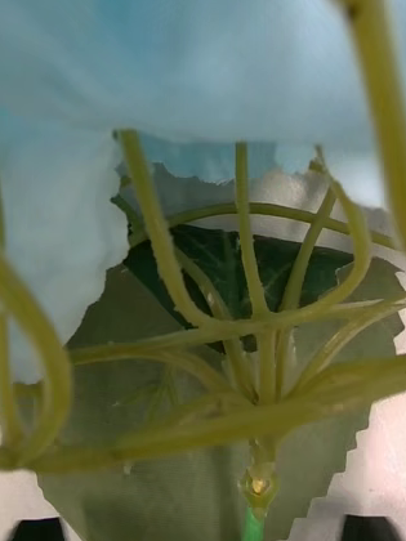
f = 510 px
Please tell me the depth of pixel 199,474 as seen from the camera. (in centimetres) Answer: 11 cm
What depth would a depth sensor at the camera report for pixel 43,477? (in centimetres) Answer: 11 cm
Estimate the real-world distance between pixel 199,474 and pixel 391,423. (in centimetres) Answer: 4 cm
Please tell me the depth of pixel 349,490 as seen from the camera. (in centimetres) Answer: 11 cm
What depth does the camera see pixel 313,492 at? (in centimetres) Answer: 11 cm
Please report the distance between the lens and pixel 391,423. (in centimetres) Answer: 10 cm
how far apart pixel 99,482 and pixel 313,492
(in centimetres) Answer: 5 cm
